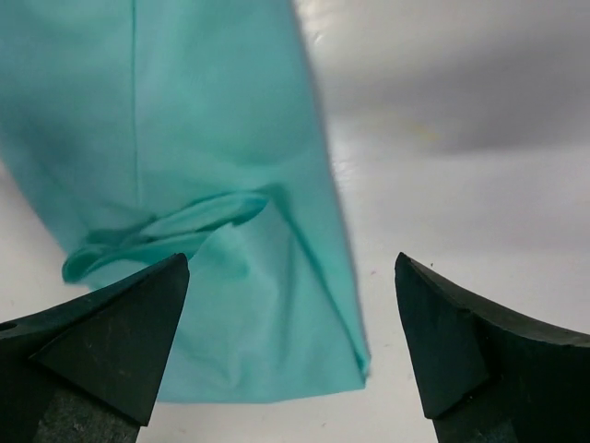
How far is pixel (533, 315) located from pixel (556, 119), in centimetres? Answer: approx 12.4cm
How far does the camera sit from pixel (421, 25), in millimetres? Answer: Depth: 160mm.
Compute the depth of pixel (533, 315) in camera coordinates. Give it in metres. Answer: Pixel (533, 315) sits about 0.226m away.
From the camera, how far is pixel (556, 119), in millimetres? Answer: Maybe 169mm.
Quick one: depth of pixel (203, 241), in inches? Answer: 8.8in or so.
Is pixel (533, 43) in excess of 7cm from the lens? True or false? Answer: True.
